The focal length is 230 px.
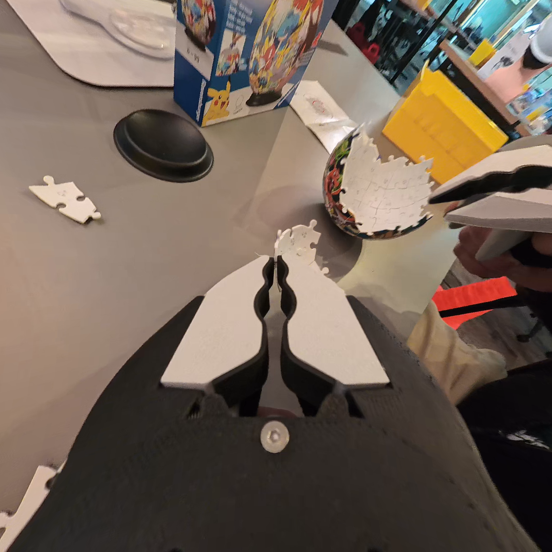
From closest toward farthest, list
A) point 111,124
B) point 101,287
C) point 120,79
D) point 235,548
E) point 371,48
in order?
point 235,548 < point 101,287 < point 111,124 < point 120,79 < point 371,48

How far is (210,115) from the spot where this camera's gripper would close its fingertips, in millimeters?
224

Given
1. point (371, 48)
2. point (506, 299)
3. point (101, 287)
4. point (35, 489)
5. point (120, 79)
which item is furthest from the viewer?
point (371, 48)

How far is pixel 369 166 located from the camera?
0.312 meters

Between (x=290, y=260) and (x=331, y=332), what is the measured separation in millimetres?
50

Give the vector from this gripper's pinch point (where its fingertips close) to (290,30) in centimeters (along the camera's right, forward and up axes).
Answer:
(1.6, 11.5, 26.4)

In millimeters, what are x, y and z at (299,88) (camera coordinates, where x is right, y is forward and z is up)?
(43, 422, 342)

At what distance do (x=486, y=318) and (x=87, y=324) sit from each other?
2.463m

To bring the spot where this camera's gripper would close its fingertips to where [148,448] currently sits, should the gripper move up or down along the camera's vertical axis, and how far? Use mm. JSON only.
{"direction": "down", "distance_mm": 45}

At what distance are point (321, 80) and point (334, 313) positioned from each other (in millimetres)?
592

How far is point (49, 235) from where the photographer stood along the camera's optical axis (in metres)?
0.160

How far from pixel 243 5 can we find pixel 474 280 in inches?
95.60

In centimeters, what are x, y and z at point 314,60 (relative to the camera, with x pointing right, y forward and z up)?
(8.6, 51.7, 48.0)

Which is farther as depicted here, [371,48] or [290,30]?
[371,48]

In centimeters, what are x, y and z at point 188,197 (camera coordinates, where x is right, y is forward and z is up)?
(-8.4, 22.3, 7.5)

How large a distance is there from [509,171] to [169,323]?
0.702ft

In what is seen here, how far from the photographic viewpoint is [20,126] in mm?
182

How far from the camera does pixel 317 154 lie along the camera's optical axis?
35.7 centimetres

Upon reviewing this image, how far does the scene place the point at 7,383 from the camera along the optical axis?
4.85 inches

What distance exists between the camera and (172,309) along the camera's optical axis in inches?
6.87

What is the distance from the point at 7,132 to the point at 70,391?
199 mm

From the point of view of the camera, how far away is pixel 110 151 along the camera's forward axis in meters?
0.207

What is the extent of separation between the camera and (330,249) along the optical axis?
280mm

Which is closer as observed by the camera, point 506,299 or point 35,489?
point 35,489

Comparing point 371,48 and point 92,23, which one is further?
point 371,48

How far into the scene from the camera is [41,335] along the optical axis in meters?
0.137

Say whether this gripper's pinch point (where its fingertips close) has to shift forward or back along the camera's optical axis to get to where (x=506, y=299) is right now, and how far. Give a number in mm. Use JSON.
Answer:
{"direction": "forward", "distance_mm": 629}
